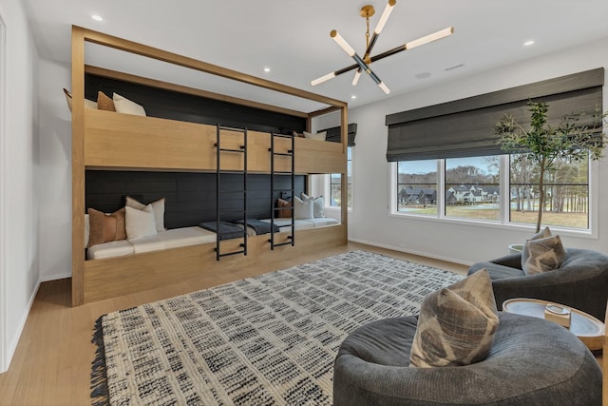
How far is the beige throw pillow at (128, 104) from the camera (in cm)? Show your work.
Opposite edges: (112, 99), (146, 116)
True size ~ 43.3 cm
Size in the image = sqrt((146 - 112)**2 + (116 - 99)**2) = 38 px
Focal length ~ 280 px
Depth = focal length * true size / size in the image = 280 * 43.3 / 38 = 319.1 cm
